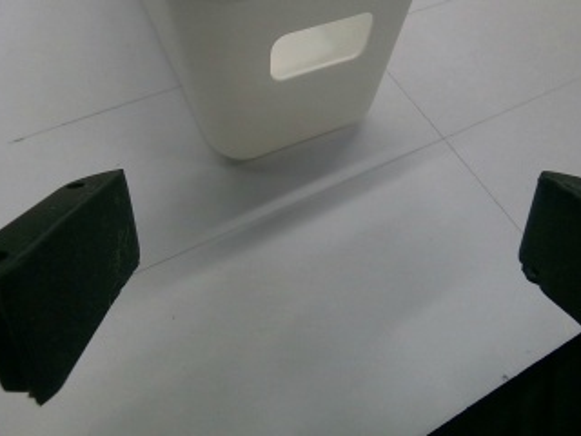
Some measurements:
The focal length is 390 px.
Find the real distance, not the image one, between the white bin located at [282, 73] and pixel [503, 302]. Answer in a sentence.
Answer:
A straight line from the white bin located at [282, 73] to pixel [503, 302] would be 0.131 m long.
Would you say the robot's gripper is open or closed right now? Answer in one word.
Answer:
Open
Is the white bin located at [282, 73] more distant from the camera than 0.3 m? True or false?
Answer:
False
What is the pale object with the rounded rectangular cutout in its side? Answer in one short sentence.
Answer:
It is a white plastic bin with a handle hole.
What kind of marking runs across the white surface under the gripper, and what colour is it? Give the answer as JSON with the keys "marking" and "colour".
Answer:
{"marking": "thin straight lines", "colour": "grey"}
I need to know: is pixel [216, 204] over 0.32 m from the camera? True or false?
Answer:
False
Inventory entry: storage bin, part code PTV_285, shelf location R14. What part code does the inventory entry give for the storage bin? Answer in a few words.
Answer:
PTV_285
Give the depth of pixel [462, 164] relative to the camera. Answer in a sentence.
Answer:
The distance between the camera and pixel [462, 164] comes out to 0.197 m.
